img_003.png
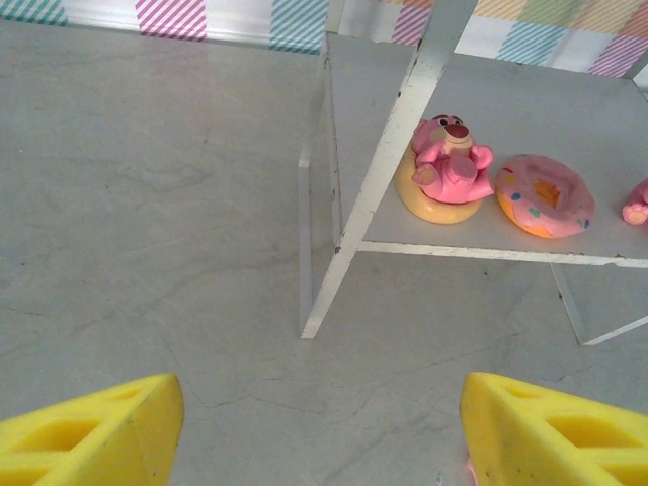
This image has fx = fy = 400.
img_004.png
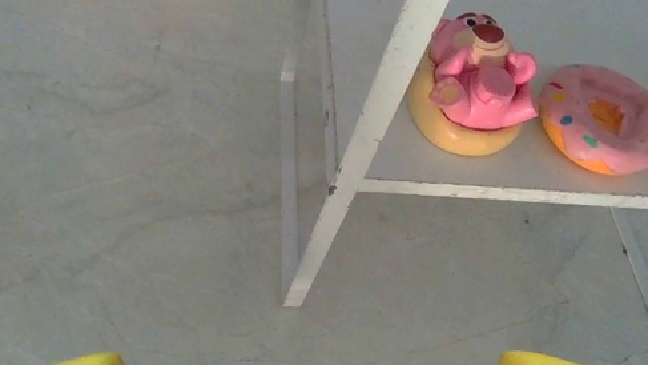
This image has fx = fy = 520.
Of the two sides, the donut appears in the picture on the right.
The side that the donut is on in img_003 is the right.
